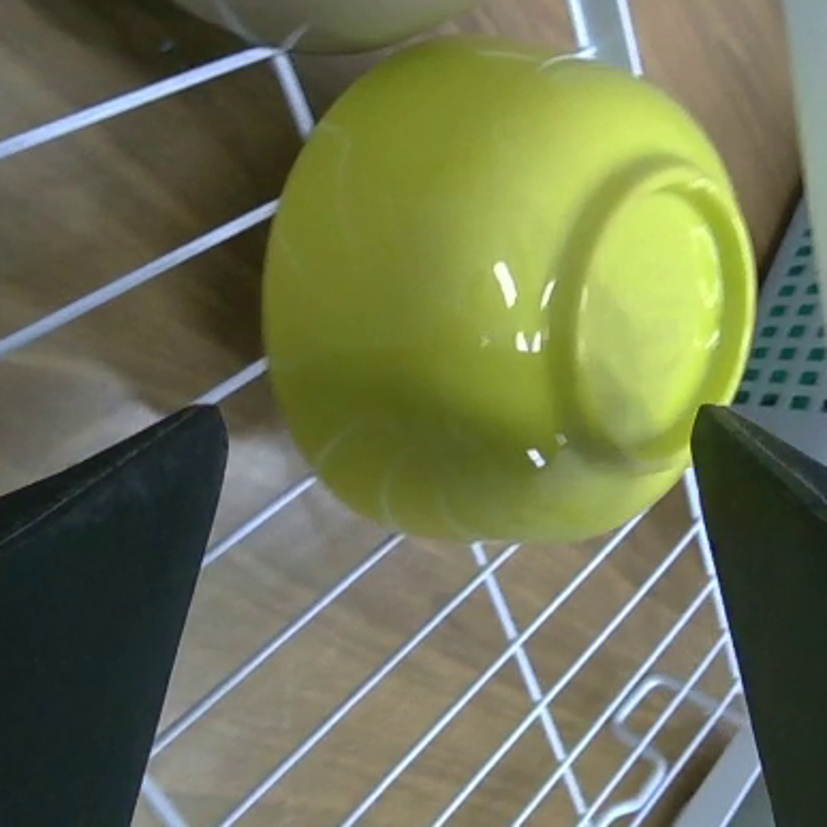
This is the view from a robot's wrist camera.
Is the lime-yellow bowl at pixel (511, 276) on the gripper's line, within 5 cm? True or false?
true

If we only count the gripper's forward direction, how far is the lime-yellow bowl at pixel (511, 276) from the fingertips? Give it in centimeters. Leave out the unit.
1.3

